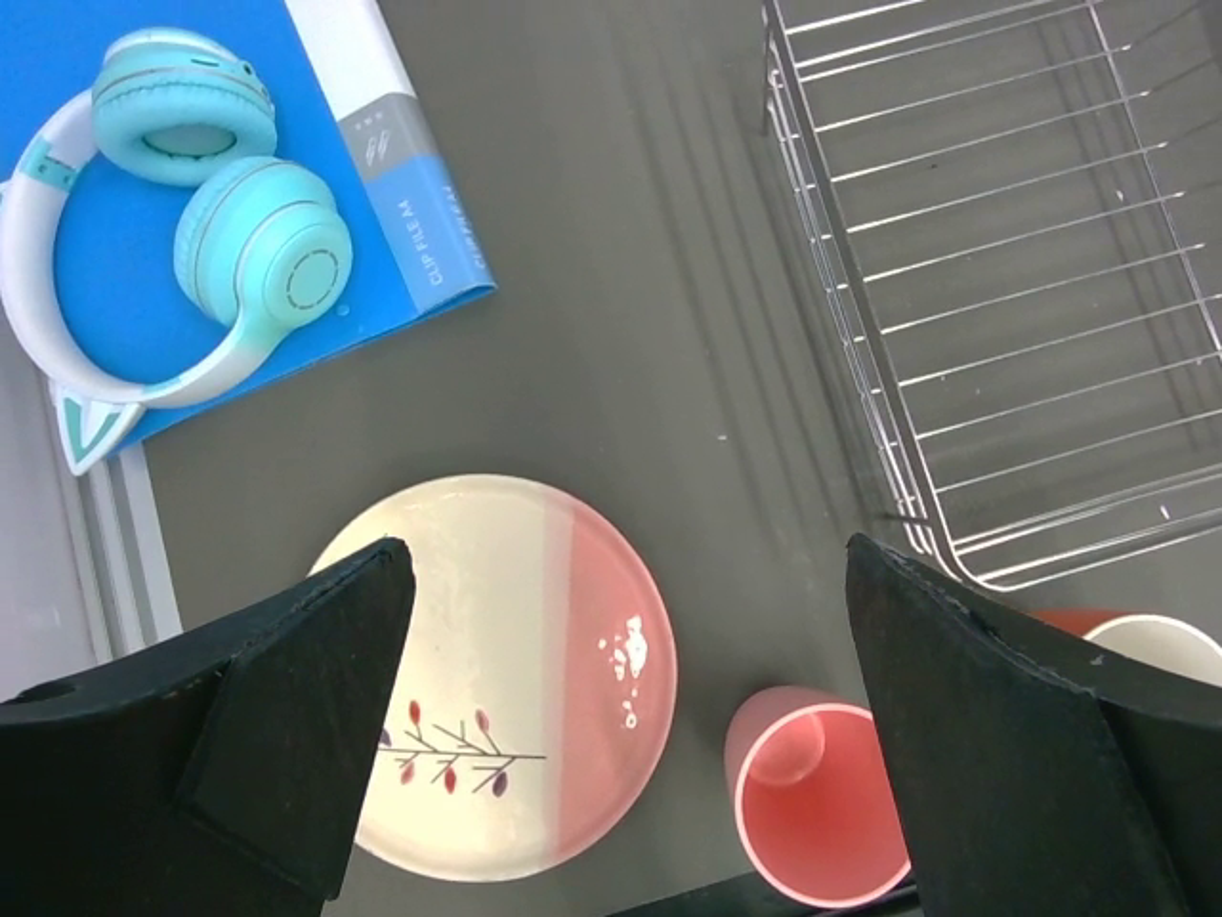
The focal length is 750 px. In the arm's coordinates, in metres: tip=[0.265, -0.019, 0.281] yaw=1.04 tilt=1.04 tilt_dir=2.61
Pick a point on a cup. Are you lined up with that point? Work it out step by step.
Cup: at (816, 820)
Going straight down, the gripper lands at: (632, 575)
Gap right in the picture ≈ 0.086 m
Gap up in the picture ≈ -0.114 m
Picture right, in the arm's axes = (cos(yaw), sin(yaw)) = (cos(1.04), sin(1.04)) = (0.506, 0.862)
Picture up, in the arm's axes = (-sin(yaw), cos(yaw)) = (-0.862, 0.506)
Move = gap right * picture right + gap up * picture up = 0.086 * (0.506, 0.862) + (-0.114) * (-0.862, 0.506) = (0.142, 0.016) m
Goal = tip + move = (0.265, -0.019) + (0.142, 0.016) = (0.407, -0.003) m
Distance to move = sqrt(0.142^2 + 0.016^2) = 0.143 m
Lined up (within 0.02 m)? 0.143 >= 0.02, so no
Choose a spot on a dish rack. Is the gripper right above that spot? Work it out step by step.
Dish rack: at (1003, 167)
Going straight down, the gripper lands at: (632, 575)
Gap right in the picture ≈ 0.218 m
Gap up in the picture ≈ 0.236 m
Picture right, in the arm's axes = (cos(yaw), sin(yaw)) = (cos(1.04), sin(1.04)) = (0.506, 0.862)
Picture up, in the arm's axes = (-sin(yaw), cos(yaw)) = (-0.862, 0.506)
Move = gap right * picture right + gap up * picture up = 0.218 * (0.506, 0.862) + 0.236 * (-0.862, 0.506) = (-0.093, 0.307) m
Goal = tip + move = (0.265, -0.019) + (-0.093, 0.307) = (0.172, 0.288) m
Distance to move = sqrt((-0.093)^2 + 0.307^2) = 0.321 m
Lined up (within 0.02 m)? 0.321 >= 0.02, so no
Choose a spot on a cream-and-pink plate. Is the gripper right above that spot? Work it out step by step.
Cream-and-pink plate: at (531, 705)
Going straight down, the gripper lands at: (632, 575)
Gap right in the picture ≈ -0.054 m
Gap up in the picture ≈ -0.069 m
Picture right, in the arm's axes = (cos(yaw), sin(yaw)) = (cos(1.04), sin(1.04)) = (0.506, 0.862)
Picture up, in the arm's axes = (-sin(yaw), cos(yaw)) = (-0.862, 0.506)
Move = gap right * picture right + gap up * picture up = -0.054 * (0.506, 0.862) + (-0.069) * (-0.862, 0.506) = (0.032, -0.081) m
Goal = tip + move = (0.265, -0.019) + (0.032, -0.081) = (0.297, -0.100) m
Distance to move = sqrt(0.032^2 + (-0.081)^2) = 0.087 m
Lined up (within 0.02 m)? 0.087 >= 0.02, so no
